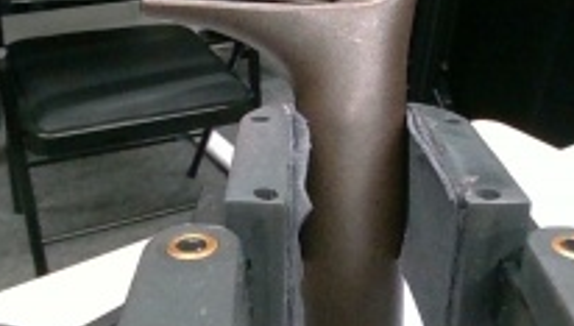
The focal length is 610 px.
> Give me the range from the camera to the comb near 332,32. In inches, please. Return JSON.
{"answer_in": 3.9}
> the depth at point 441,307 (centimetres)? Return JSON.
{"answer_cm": 8.5}
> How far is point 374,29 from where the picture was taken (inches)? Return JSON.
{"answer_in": 3.9}
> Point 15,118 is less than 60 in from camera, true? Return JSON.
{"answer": true}
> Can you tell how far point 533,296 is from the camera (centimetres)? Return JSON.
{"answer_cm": 7.1}
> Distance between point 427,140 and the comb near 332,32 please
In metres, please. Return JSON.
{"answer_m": 0.024}
